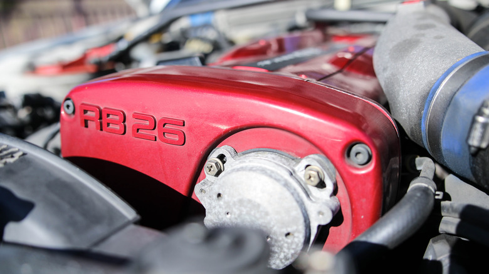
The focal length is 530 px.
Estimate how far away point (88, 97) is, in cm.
56.1
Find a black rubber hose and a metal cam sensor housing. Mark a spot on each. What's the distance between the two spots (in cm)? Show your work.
Black rubber hose: at (395, 222), depth: about 42.4 cm
Metal cam sensor housing: at (270, 197), depth: about 43.9 cm
Offset across the image: about 10.0 cm
Depth offset = 43.9 - 42.4 = 1.5 cm
Straight-line distance = sqrt(offset across the image^2 + depth offset^2) = sqrt(10.0^2 + 1.5^2) = 10.1 cm
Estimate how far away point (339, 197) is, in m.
0.46
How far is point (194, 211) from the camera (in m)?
0.54
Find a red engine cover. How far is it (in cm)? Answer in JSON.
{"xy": [241, 121], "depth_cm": 47.5}
